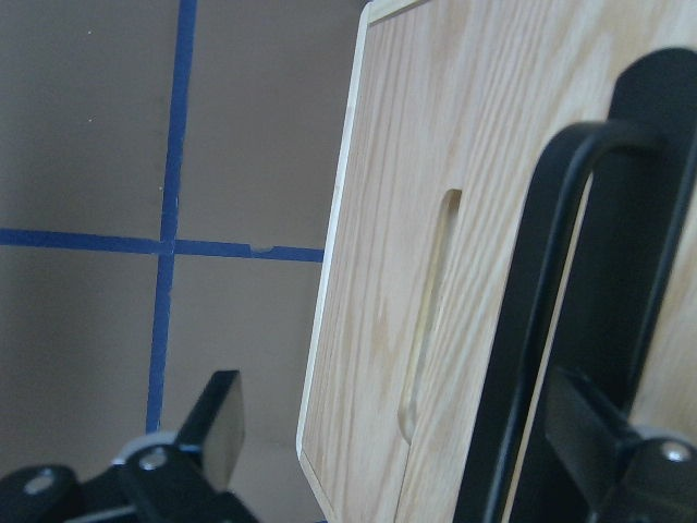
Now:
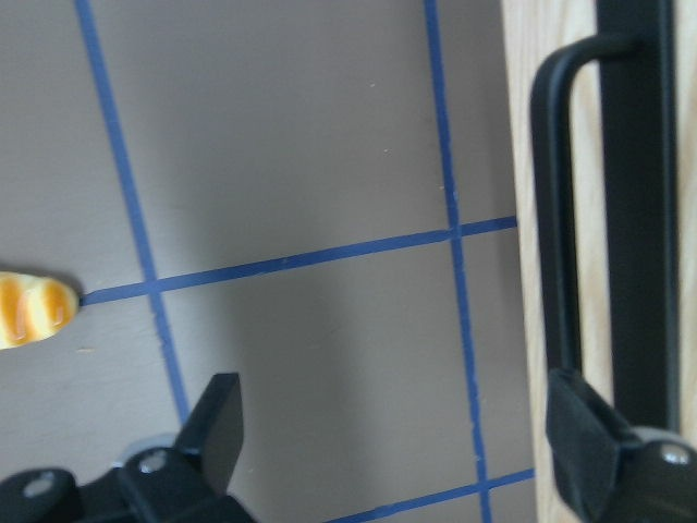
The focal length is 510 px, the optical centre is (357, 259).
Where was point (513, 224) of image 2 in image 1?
[244, 254]
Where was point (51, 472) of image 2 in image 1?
on the gripper
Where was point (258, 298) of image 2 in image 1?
out of view
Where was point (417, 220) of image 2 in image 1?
[118, 219]
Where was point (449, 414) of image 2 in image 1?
hidden
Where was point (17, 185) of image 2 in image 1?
out of view
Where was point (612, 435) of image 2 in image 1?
on the gripper
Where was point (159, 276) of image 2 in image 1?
out of view
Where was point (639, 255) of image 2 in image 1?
moved
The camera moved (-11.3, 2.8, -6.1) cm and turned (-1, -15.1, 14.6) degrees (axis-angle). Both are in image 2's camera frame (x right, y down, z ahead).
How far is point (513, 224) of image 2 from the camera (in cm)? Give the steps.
Same point in image 1: (244, 254)
Lens distortion: small
Without the rotation = (244, 254) rotated by (1, 15.1, -14.6) degrees = (380, 256)
Disparity in x = 380 − 513 = -133 px
Pixels from centre = 380 − 357 = 23 px
Depth = (focal length × move right − pixels from centre × move ahead) / disparity = (510 × (-11.3) − 23 × (-6.1)) / (-133) = (-5763 − (-140.3)) / (-133) = -5622.7 / (-133) = 42.3 cm
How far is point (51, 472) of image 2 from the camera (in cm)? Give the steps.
Same point in image 1: it moves with the camera, so can't triangulate
Depth by eye ≈ 9.6 cm
